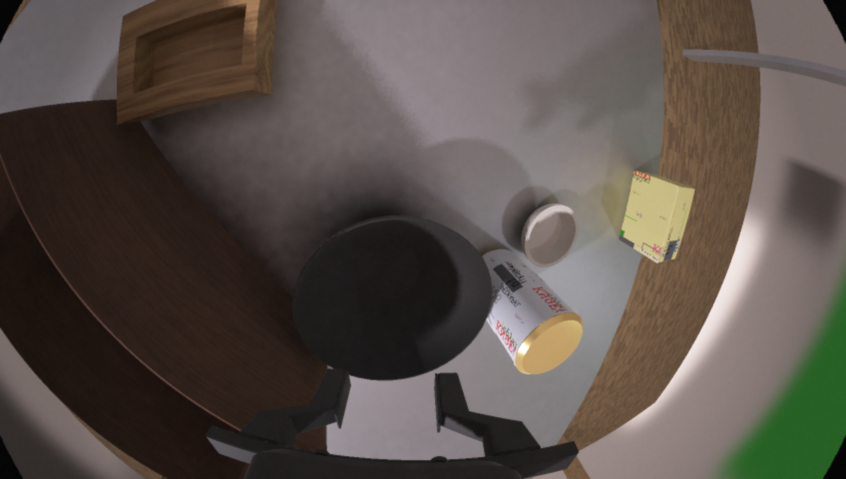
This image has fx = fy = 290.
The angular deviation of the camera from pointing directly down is 27°.
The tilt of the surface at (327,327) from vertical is 32°.
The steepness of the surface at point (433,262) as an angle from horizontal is 47°.
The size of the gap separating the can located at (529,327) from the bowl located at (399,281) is 0.6 centimeters.
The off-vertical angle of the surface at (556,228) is 89°.
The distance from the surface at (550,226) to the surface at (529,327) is 14.5 centimeters.
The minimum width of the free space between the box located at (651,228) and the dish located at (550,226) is 10.7 centimeters.
